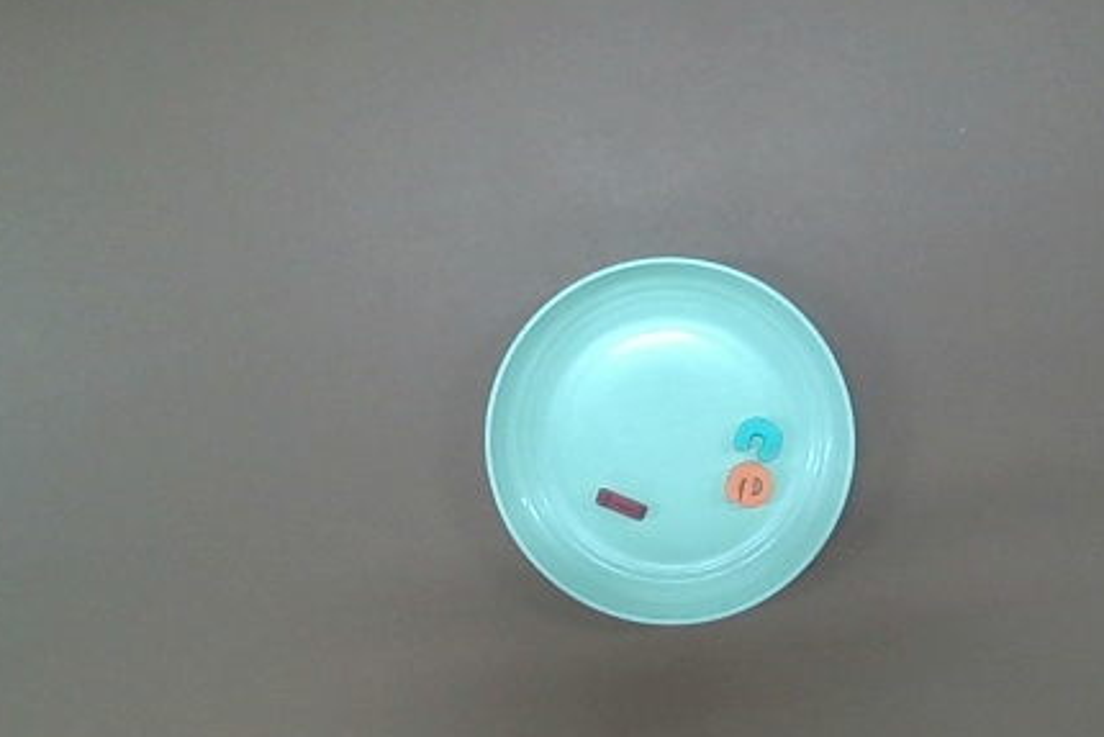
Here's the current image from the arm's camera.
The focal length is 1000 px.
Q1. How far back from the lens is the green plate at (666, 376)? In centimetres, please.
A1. Roughly 54.9 centimetres

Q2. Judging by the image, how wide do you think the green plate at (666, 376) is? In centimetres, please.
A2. Roughly 19.7 centimetres

